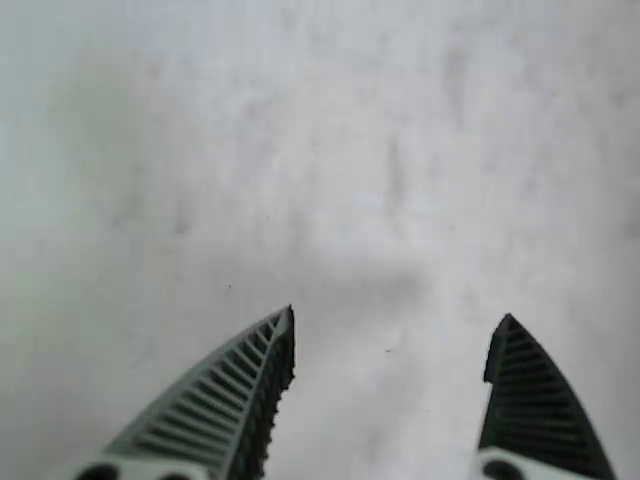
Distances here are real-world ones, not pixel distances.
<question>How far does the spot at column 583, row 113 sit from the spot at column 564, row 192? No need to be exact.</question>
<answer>23 mm</answer>
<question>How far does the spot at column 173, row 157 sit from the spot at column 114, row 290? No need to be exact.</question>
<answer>47 mm</answer>
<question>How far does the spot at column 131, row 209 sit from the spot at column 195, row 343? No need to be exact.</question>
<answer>48 mm</answer>
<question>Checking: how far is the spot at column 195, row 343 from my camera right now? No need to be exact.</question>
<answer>146 mm</answer>
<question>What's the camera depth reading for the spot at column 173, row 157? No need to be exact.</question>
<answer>146 mm</answer>
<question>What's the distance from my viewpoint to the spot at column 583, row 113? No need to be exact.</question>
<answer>130 mm</answer>
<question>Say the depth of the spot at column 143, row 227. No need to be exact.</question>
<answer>147 mm</answer>
